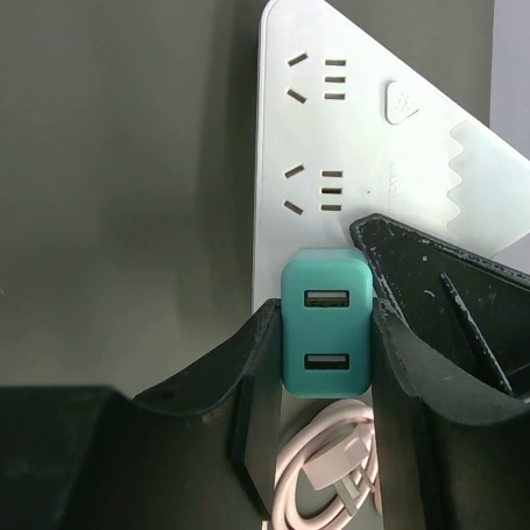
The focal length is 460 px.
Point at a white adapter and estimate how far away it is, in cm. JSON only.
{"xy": [360, 139], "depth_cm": 16.5}
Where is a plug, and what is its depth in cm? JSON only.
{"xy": [326, 282], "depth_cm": 12.3}
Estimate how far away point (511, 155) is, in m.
0.167
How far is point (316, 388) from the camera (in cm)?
12.4
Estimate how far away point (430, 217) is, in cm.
16.9
